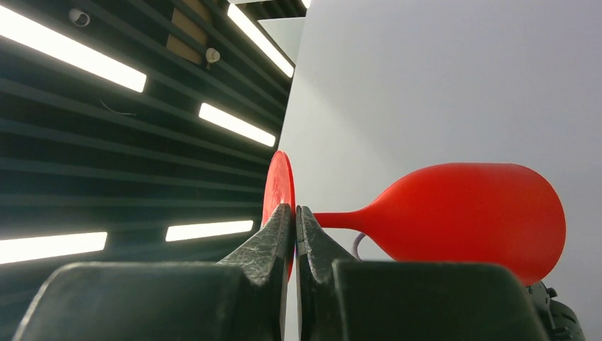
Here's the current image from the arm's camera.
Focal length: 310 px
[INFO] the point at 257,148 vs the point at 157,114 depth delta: 1.09 m
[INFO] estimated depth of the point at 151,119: 1.81 m
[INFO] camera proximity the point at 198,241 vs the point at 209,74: the point at 209,74
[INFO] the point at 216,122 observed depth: 2.32 m
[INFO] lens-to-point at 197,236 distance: 2.47 m
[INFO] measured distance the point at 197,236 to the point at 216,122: 0.92 m
